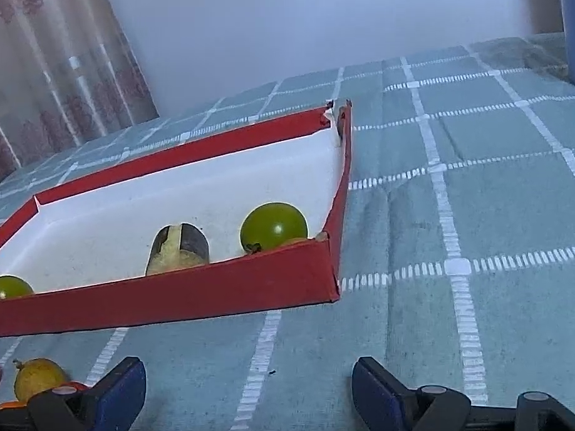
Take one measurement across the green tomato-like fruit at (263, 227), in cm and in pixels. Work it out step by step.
True size: about 3.4 cm
Opposite edges: (240, 235), (303, 215)
Size in the image = sqrt((303 - 240)^2 + (235 - 215)^2) = 66 px
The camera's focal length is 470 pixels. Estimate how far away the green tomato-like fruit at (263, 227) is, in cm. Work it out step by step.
Depth = focal length * true size / size in the image = 470 * 3.4 / 66 = 24.2 cm
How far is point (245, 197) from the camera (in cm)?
34.4
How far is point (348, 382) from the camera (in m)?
0.174
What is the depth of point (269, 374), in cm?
19.2
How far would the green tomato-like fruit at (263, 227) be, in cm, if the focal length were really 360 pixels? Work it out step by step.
Depth = focal length * true size / size in the image = 360 * 3.4 / 66 = 18.5 cm
